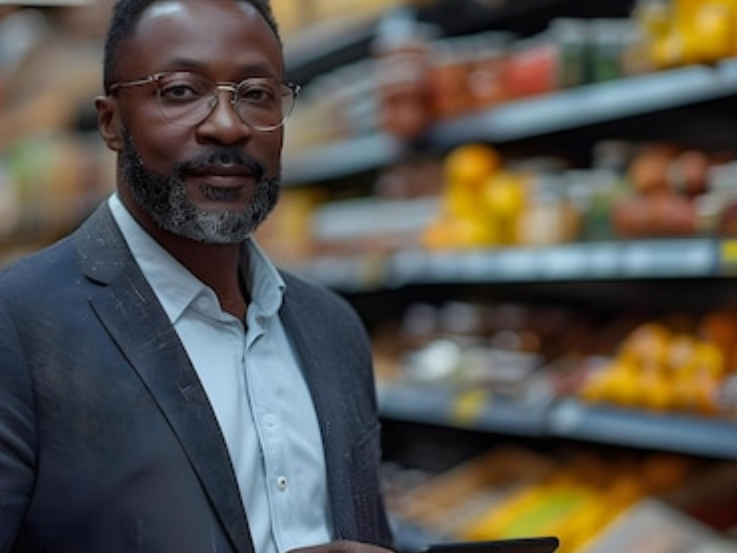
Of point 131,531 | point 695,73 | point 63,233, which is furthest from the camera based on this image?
point 63,233

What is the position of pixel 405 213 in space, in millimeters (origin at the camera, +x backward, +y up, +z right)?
(-4976, 191, 112)

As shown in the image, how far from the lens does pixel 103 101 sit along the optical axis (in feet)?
6.92

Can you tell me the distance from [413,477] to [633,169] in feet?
5.21

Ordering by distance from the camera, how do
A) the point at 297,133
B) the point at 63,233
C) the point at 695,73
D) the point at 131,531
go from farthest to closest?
the point at 63,233 > the point at 297,133 > the point at 695,73 > the point at 131,531

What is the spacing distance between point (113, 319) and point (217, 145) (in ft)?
0.82

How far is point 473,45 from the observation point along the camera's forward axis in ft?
15.9

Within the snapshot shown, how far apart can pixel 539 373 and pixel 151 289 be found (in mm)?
2469

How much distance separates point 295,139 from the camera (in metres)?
6.04

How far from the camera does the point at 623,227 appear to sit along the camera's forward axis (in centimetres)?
381

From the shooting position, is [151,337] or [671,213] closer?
[151,337]

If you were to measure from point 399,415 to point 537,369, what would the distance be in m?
0.62

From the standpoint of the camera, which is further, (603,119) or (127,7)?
(603,119)

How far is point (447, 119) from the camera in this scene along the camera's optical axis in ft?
15.6

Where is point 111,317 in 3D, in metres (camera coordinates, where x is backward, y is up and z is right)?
(-2.00, -0.05, -0.31)

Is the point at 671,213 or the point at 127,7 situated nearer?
the point at 127,7

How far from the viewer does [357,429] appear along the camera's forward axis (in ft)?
7.24

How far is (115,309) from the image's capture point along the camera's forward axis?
2.01 metres

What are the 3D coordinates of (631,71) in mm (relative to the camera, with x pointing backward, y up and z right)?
(-3857, 482, 618)

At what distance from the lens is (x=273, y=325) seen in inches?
87.6

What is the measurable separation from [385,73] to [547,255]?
1074mm

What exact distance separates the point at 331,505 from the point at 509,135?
8.22 feet

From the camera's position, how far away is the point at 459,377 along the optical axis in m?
4.65
